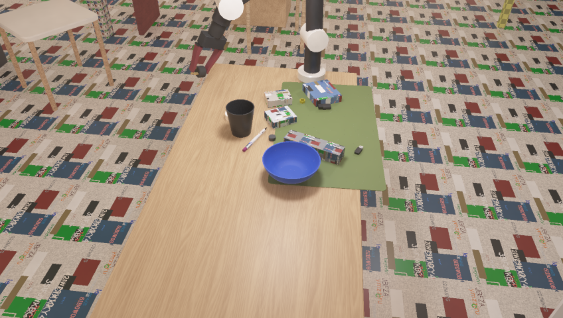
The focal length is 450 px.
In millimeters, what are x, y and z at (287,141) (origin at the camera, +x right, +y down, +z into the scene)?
(17, -54, 1375)

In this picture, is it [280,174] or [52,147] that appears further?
[52,147]

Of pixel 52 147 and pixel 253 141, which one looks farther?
pixel 52 147

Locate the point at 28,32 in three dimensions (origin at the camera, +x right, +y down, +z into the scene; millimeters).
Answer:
(-1341, -675, 2367)

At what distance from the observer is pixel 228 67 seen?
5.857 feet

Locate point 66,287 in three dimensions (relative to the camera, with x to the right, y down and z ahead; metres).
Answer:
(-0.823, 0.492, 1.709)

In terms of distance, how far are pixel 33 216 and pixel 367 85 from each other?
2.037 meters

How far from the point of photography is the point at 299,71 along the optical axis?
5.573 ft

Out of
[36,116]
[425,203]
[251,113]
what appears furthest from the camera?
[36,116]

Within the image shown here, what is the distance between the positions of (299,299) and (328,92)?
2.732 ft

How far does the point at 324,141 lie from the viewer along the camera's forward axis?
4.463ft

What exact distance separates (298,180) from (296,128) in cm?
30.8

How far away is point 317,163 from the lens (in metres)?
1.276

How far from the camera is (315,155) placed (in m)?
1.297

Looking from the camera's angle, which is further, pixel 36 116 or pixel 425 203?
pixel 36 116

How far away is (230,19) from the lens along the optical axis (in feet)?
4.747

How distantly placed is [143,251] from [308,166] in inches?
20.24

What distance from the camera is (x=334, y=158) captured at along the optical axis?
1.325 meters

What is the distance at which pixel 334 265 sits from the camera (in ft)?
3.470

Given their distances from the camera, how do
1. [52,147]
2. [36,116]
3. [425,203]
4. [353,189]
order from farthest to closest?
[36,116]
[52,147]
[425,203]
[353,189]

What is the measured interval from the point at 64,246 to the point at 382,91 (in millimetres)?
2000

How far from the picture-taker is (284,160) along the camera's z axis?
1332 mm

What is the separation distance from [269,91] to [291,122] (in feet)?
0.584
